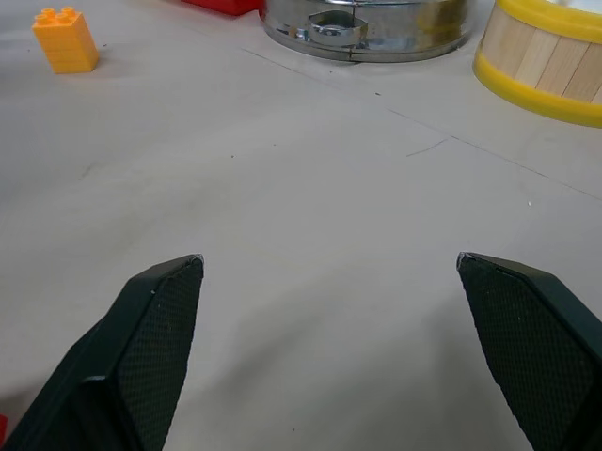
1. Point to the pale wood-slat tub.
(550, 58)
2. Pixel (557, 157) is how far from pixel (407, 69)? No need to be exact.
16 centimeters.
